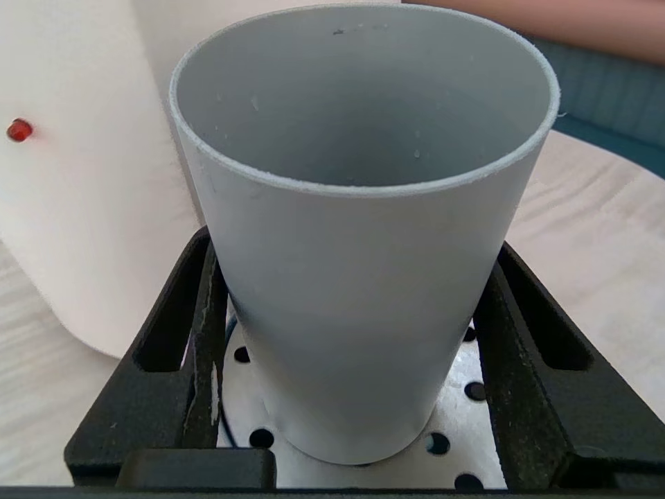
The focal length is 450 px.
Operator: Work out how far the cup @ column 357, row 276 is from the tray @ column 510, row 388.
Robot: About 4.6 cm.
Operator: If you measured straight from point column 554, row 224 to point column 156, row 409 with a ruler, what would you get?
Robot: About 29.2 cm.
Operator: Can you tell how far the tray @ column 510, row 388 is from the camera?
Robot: About 9.7 cm.
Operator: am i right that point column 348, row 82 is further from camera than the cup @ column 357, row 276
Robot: Yes.
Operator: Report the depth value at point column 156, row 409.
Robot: About 7.8 cm.
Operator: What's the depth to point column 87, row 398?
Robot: About 22.9 cm.
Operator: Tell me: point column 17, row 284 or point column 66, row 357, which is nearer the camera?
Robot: Point column 66, row 357.
